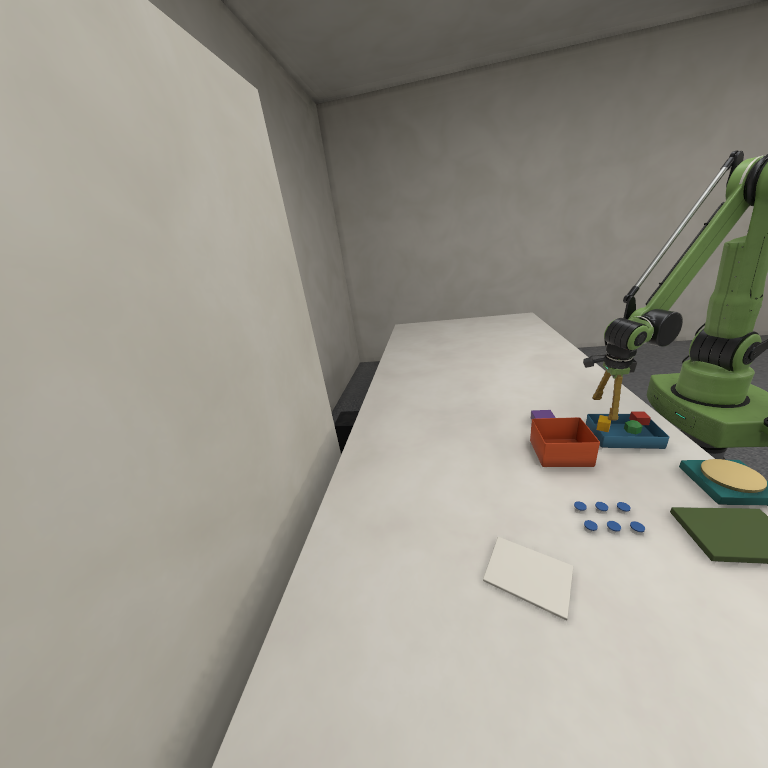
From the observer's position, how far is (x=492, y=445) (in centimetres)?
108.3

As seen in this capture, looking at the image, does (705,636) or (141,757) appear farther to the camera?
(705,636)

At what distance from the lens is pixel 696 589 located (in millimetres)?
608

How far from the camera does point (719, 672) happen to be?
1.637 feet

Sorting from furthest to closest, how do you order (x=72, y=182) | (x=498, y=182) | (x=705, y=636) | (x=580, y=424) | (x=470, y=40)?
(x=498, y=182), (x=470, y=40), (x=580, y=424), (x=705, y=636), (x=72, y=182)

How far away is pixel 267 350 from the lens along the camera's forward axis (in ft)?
2.721

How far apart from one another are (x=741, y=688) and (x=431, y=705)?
1.575 feet

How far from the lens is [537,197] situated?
3.078 metres

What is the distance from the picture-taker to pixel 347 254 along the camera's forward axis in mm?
3565

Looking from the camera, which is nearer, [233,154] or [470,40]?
[233,154]

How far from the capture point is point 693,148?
2761mm

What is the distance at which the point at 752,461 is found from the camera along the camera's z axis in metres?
1.808

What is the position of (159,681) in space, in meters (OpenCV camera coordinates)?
(-0.348, 0.461, 0.479)

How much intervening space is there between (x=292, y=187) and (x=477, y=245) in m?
1.956

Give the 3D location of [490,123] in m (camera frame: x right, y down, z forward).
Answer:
(0.992, -2.426, 2.883)

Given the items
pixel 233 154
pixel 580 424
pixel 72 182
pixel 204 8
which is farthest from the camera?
pixel 204 8

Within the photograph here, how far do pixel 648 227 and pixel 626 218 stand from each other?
0.238m

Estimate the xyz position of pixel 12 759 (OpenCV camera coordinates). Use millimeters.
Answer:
(-381, 386, 318)

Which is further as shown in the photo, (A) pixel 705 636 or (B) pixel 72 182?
(A) pixel 705 636

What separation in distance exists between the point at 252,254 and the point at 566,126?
11.444 feet

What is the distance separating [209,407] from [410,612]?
1.910ft

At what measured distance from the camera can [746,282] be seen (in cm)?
91.8

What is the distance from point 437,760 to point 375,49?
3.522 metres
